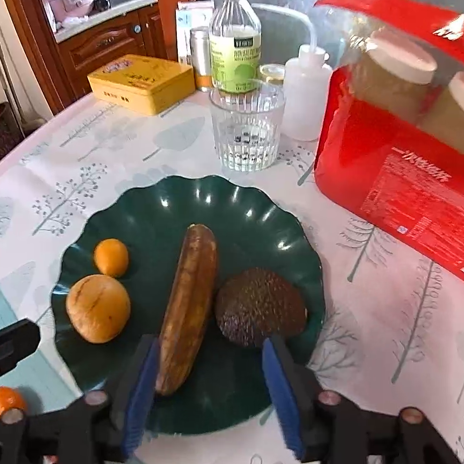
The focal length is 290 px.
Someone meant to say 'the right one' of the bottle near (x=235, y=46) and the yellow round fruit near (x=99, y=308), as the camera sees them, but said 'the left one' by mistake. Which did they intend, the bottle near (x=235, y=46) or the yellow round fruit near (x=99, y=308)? the bottle
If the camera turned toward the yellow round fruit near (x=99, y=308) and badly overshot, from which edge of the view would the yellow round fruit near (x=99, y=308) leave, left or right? right
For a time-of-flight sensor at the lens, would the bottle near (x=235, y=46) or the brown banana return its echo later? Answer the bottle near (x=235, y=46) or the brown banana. the bottle
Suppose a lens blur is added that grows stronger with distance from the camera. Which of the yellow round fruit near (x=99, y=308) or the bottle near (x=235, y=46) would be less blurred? the yellow round fruit
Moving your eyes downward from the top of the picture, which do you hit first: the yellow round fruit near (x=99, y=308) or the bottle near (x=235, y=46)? the bottle
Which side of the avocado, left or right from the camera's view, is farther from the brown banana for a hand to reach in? right
